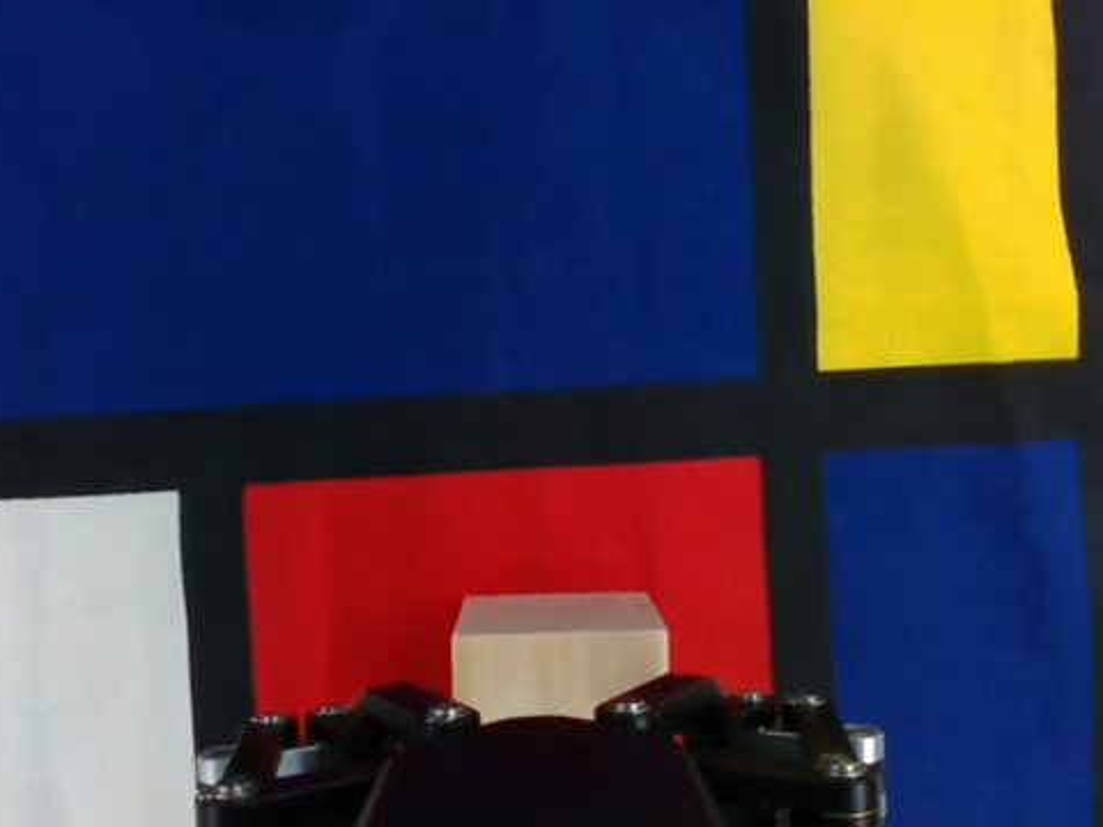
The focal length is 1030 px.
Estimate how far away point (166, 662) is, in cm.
34.4
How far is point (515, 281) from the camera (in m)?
0.346
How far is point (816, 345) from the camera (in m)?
0.349
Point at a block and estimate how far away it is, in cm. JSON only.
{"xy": [552, 651], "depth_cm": 29.0}
